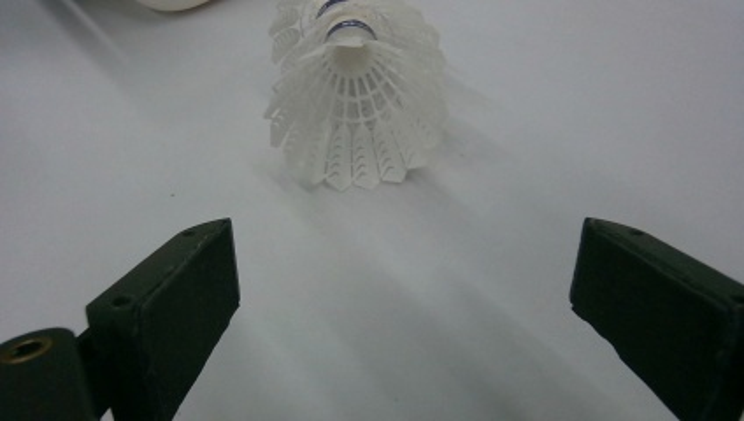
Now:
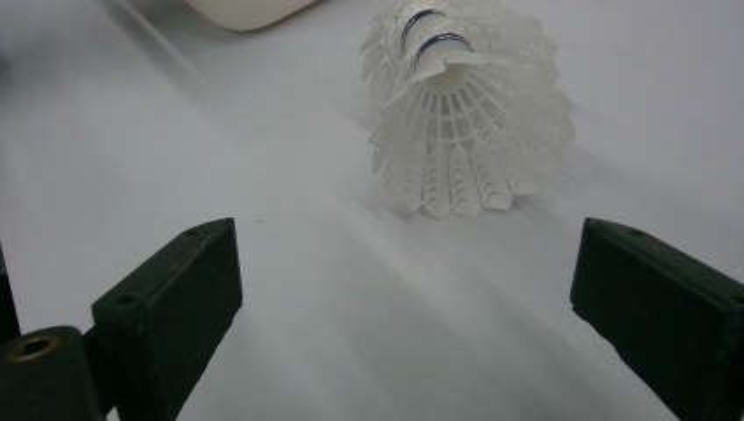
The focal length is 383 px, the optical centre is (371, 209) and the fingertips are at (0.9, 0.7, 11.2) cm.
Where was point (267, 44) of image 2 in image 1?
[193, 26]
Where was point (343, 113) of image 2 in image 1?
[258, 94]
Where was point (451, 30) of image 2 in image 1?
[356, 17]
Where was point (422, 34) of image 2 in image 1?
[331, 19]
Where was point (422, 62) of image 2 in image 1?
[328, 46]
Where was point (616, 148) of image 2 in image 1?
[503, 128]
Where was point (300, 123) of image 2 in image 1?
[218, 103]
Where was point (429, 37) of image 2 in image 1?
[335, 23]
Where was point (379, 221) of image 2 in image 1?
[286, 194]
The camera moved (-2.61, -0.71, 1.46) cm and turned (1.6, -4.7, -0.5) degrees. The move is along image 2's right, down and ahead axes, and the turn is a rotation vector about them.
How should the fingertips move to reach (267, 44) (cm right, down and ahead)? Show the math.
Match in image 1: (193, 26)
Lens distortion: small
Corrected for the turn = (193, 26) rotated by (-1.6, 4.7, 0.5) degrees = (233, 43)
Disparity in x = 233 - 267 = -34 px
Pixels from centre = 233 - 371 = -138 px
Depth = (focal length * move right - pixels from centre * move ahead) / disparity = (383 * (-2.61) - (-138) * 1.46) / (-34) = (-999.63 - (-201.48)) / (-34) = -798.15 / (-34) = 23.5 cm
Right of the camera = (x - centre x) * depth / focal length = (267 - 371) * 23.5 / 383 = -6.4 cm
Down from the camera = (y - centre y) * depth / focal length = (44 - 209) * 23.5 / 383 = -10.1 cm
From the fingertips = (right, down, depth) - fingertips = (-6.4, -10.1, 23.5) - (0.9, 0.7, 11.2) = (-7.3, -10.8, 12.3) cm
Would closing now pinch that exact spot? no
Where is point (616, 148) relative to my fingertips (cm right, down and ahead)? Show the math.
Match in image 1: (503, 128)
Lens distortion: small
Corrected for the turn = (503, 128) rotated by (-1.6, 4.7, 0.5) degrees = (539, 138)
Disparity in x = 539 - 616 = -77 px
Pixels from centre = 539 - 371 = 168 px
Depth = (focal length * move right - pixels from centre * move ahead) / disparity = (383 * (-2.61) - 168 * 1.46) / (-77) = (-999.63 - 245.28) / (-77) = -1244.91 / (-77) = 16.2 cm
Right of the camera = (x - centre x) * depth / focal length = (616 - 371) * 16.2 / 383 = 10.4 cm
Down from the camera = (y - centre y) * depth / focal length = (148 - 209) * 16.2 / 383 = -2.6 cm
From the fingertips = (right, down, depth) - fingertips = (10.4, -2.6, 16.2) - (0.9, 0.7, 11.2) = (9.5, -3.3, 5.0) cm
Would closing now pinch that exact spot? no
